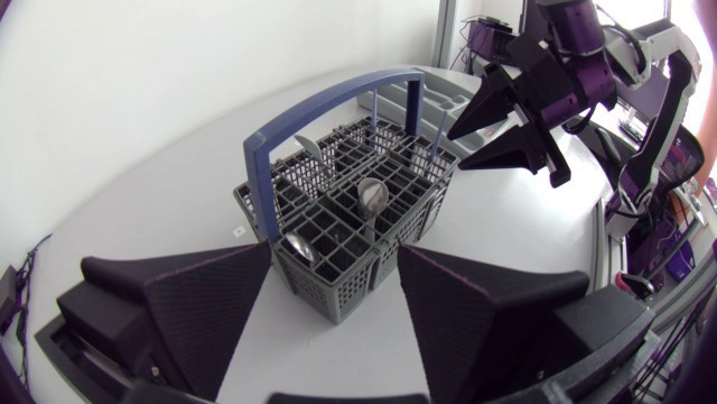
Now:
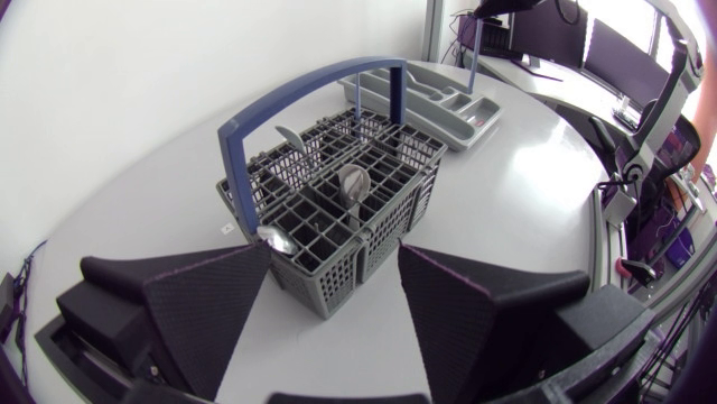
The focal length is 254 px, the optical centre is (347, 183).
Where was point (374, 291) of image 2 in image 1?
[384, 297]
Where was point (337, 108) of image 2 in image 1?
[350, 113]
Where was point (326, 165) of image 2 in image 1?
[343, 175]
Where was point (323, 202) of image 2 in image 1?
[341, 212]
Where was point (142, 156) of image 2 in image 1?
[151, 154]
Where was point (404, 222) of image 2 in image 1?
[416, 232]
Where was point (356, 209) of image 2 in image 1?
[373, 220]
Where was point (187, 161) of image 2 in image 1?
[198, 161]
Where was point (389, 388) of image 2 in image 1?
[396, 392]
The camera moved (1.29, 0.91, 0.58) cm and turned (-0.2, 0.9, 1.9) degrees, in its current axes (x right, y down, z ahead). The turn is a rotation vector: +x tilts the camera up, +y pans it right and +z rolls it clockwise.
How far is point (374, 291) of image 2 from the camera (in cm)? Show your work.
In image 1: (384, 297)
Lens distortion: too large to triangulate
Estimated depth ≈ 27.4 cm
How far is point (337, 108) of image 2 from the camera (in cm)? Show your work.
In image 1: (350, 113)
Lens distortion: small
Without the rotation = (350, 113) rotated by (0.2, -0.9, -1.9) degrees = (344, 112)
Parallax in x = 344 - 337 = 7 px, too small to triangulate
Estimated depth ≈ 60.2 cm
